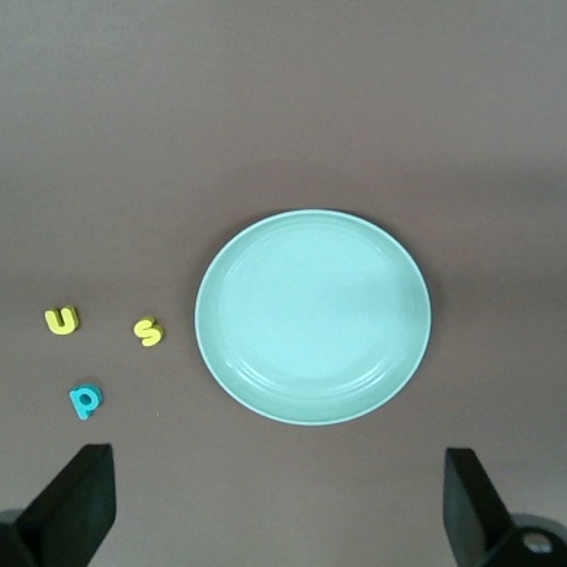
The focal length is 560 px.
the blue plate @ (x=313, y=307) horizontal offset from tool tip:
right 0.6 cm
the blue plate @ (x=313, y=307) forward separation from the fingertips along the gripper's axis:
32.5 cm
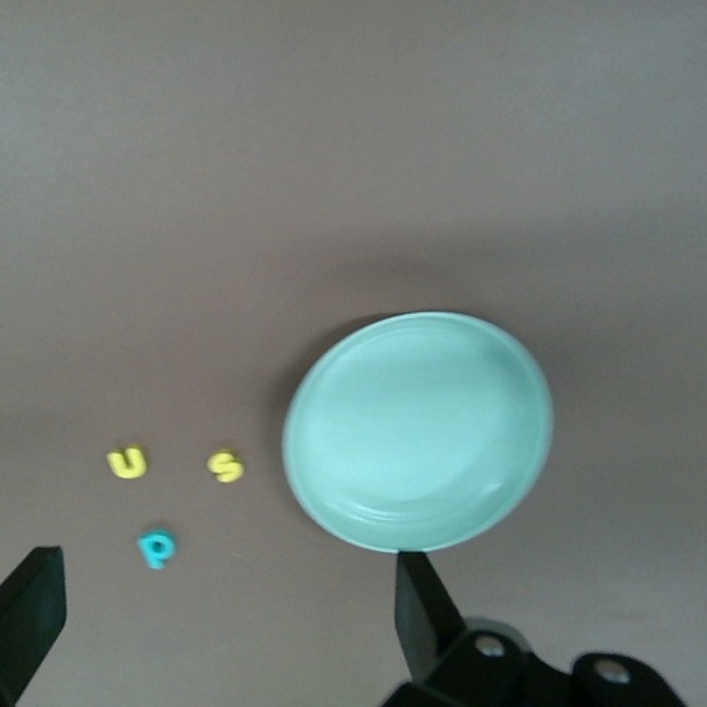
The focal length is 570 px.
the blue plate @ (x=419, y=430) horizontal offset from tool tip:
right 12.6 cm
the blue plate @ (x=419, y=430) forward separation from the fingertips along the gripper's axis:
27.6 cm
